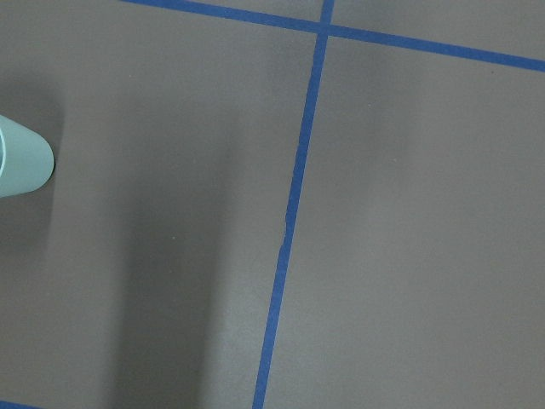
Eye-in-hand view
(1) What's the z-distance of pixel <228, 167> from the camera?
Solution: 36.8 centimetres
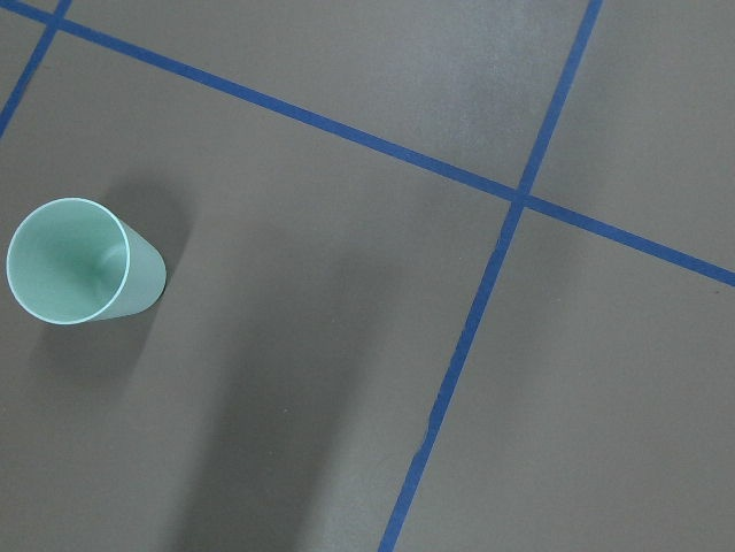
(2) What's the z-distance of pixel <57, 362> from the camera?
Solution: 39.8 centimetres
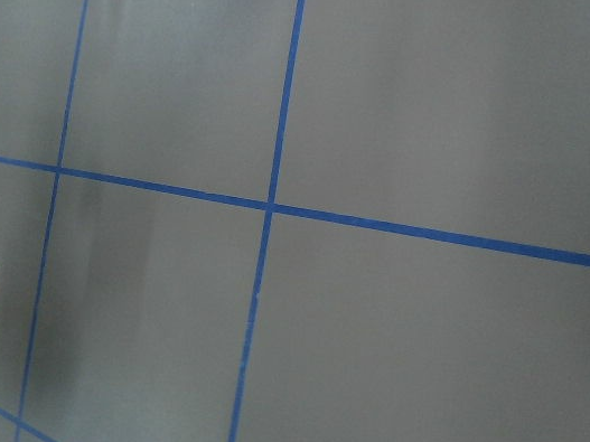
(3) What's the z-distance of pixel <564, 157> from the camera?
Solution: 44.5 centimetres
